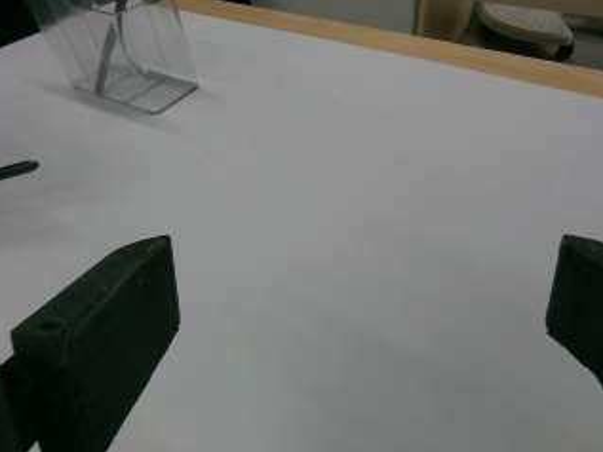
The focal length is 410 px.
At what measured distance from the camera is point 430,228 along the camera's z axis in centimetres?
24.8

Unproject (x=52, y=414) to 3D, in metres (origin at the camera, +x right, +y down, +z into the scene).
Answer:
(-0.036, 0.028, 0.062)

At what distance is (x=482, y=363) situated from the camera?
18.7 centimetres

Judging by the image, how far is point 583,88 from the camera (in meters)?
0.375

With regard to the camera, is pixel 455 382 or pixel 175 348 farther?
pixel 175 348

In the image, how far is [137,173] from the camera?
312mm

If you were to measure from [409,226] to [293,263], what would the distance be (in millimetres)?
75

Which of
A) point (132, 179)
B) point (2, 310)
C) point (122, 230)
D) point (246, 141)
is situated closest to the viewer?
point (2, 310)

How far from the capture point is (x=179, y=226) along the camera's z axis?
0.269 metres

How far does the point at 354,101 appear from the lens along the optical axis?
356 millimetres

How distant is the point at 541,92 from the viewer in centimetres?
34.2

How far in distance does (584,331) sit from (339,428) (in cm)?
12.0

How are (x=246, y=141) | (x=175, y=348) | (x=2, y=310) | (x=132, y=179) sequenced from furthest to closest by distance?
(x=246, y=141), (x=132, y=179), (x=2, y=310), (x=175, y=348)

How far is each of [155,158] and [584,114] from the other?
0.340 meters

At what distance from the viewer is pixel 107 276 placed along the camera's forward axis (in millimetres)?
75

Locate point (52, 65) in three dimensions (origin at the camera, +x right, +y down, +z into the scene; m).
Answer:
(-0.271, -0.175, 0.462)

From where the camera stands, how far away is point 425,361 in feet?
0.627

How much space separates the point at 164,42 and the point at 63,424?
0.350 meters

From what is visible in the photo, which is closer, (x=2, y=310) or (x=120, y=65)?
(x=2, y=310)

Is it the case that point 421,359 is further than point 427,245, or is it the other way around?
point 427,245

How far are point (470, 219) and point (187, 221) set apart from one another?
0.591ft

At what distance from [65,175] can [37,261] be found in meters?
0.085

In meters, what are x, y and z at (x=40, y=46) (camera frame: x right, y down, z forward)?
(-0.307, -0.213, 0.502)
